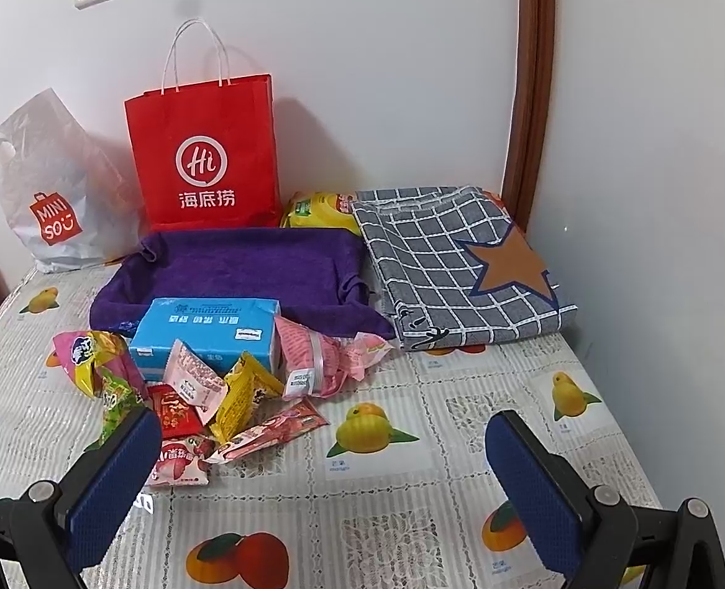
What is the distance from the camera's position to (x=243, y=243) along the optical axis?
59.2cm

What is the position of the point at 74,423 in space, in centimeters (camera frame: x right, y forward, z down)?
(-30.5, 30.8, 13.9)

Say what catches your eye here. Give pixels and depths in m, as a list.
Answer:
- brown star (513, 266): 0.536 m

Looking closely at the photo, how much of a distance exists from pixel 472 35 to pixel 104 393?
30.63 inches

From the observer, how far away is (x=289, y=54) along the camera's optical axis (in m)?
0.55

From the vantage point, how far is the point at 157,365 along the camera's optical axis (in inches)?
13.90

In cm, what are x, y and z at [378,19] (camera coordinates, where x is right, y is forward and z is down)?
(4.0, 53.3, -47.0)

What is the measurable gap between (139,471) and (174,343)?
286 mm

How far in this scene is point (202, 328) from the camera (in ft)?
1.19

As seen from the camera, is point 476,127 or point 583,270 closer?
point 583,270

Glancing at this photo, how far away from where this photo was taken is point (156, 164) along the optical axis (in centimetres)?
51.1

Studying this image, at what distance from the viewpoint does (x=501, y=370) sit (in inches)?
16.60

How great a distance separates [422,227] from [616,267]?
0.33 m

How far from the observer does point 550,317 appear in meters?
0.46

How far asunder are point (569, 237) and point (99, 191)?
79.6 cm

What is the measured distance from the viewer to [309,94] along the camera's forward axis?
1.959 ft

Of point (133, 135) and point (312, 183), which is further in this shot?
point (312, 183)
